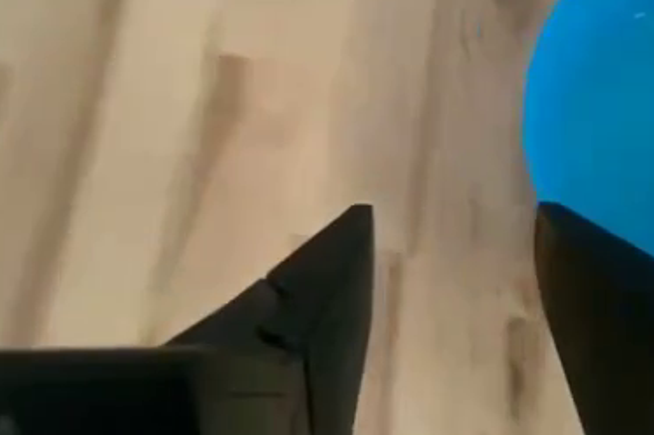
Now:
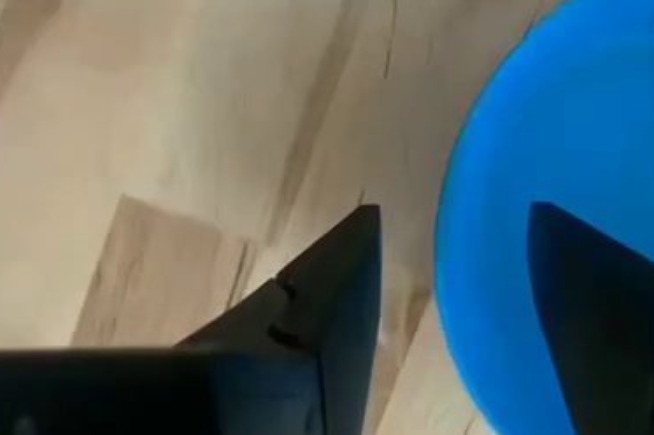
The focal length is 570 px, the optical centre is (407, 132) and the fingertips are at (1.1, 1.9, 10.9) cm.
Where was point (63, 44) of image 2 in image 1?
[245, 139]
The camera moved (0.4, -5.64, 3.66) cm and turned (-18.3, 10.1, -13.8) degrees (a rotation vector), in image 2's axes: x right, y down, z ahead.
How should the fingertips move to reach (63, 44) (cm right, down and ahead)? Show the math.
In image 1: (245, 139)
Lens distortion: small
Without the rotation = (245, 139) rotated by (18.3, -10.1, 13.8) degrees = (142, -113)
Shift in y = -113 - 44 = -157 px
Pixels from centre = -113 - 132 = -245 px
Depth = (focal length * move down - pixels from centre * move ahead) / shift = (570 * (-5.64) - (-245) * 3.66) / (-157) = (-3214.8 - (-896.7)) / (-157) = -2318.1 / (-157) = 14.8 cm
Right of the camera = (x - centre x) * depth / focal length = (63 - 407) * 14.8 / 570 = -8.9 cm
Down from the camera = (y - centre y) * depth / focal length = (44 - 132) * 14.8 / 570 = -2.3 cm
From the fingertips = (right, down, depth) - fingertips = (-8.9, -2.3, 14.8) - (1.1, 1.9, 10.9) = (-10.0, -4.2, 3.9) cm
If I closed now, would that point be between the fingertips? no
